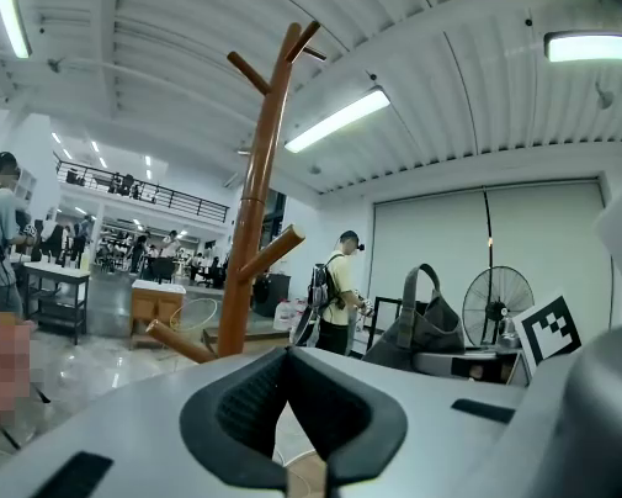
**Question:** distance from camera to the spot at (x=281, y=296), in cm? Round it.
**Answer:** I'd say 375 centimeters.

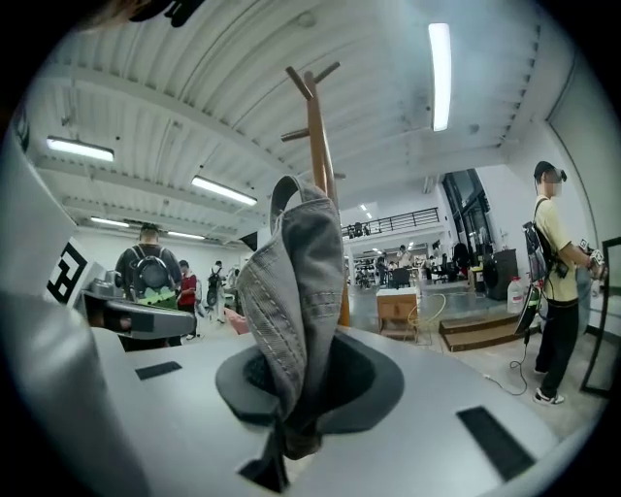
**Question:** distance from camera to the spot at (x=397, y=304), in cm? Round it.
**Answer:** I'd say 203 centimeters.

